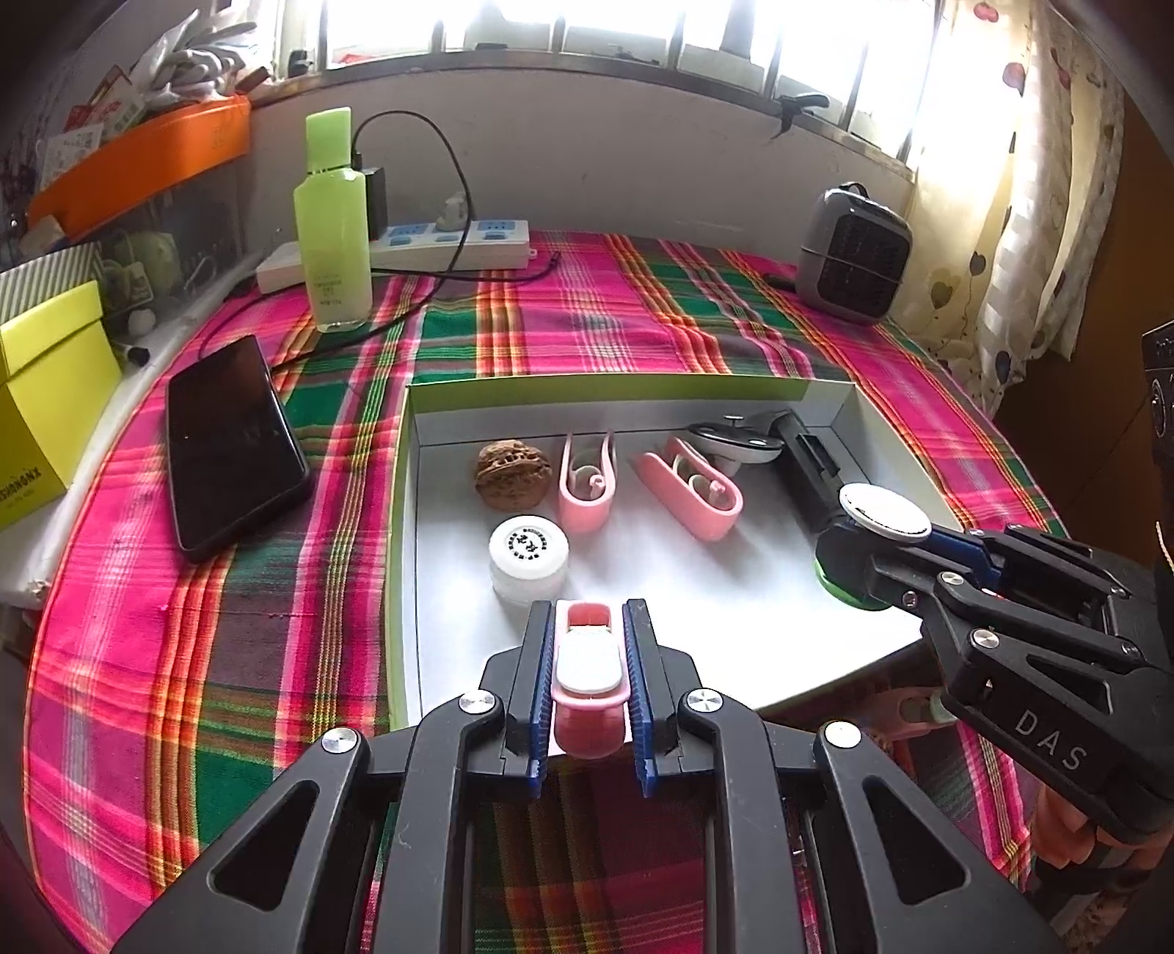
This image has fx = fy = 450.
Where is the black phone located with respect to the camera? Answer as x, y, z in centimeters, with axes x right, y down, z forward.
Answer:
-17.9, -2.9, 17.5
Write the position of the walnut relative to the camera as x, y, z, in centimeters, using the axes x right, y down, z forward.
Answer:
-2.8, -0.9, 16.7
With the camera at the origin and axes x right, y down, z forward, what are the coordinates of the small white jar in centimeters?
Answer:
-1.9, 1.9, 14.8
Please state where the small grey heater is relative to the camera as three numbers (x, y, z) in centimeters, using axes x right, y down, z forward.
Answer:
25.9, -23.8, 33.3
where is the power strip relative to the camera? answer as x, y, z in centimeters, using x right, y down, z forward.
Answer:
-13.3, -20.1, 31.6
